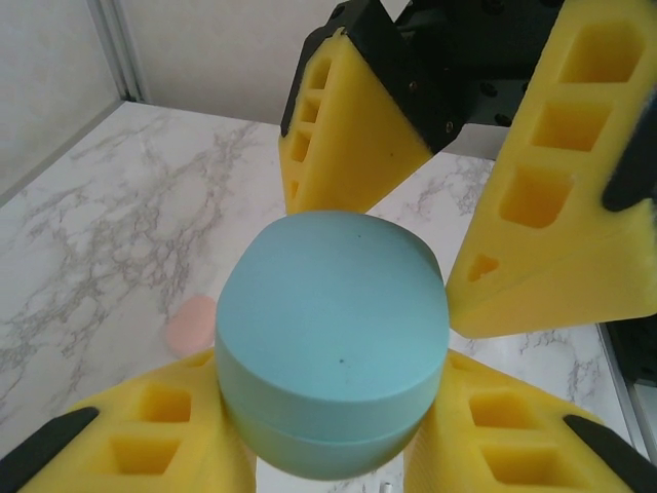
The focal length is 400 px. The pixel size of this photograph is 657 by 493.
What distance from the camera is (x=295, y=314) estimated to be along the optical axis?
6.4cm

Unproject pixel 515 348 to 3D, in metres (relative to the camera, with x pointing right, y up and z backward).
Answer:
(0.189, -0.102, -0.398)

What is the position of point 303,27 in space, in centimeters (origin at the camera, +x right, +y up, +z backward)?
(-3.4, 33.7, -61.6)

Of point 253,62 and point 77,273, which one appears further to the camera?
point 253,62

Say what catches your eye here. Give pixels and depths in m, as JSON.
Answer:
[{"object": "teal case", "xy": [331, 329], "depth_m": 0.062}]

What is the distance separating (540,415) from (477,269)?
2.6 centimetres

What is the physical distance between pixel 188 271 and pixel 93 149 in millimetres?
296

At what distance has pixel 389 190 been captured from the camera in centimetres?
14.7

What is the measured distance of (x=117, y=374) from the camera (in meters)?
0.36

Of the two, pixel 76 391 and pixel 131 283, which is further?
pixel 131 283

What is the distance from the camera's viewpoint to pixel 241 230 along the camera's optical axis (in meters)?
0.49

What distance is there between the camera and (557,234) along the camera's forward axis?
2.48 inches

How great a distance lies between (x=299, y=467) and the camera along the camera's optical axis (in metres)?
0.07

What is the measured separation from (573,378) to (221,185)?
0.46m

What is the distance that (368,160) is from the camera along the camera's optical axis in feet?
0.45

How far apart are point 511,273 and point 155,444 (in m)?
0.06

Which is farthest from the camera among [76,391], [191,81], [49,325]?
[191,81]

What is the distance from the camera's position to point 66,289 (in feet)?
1.36
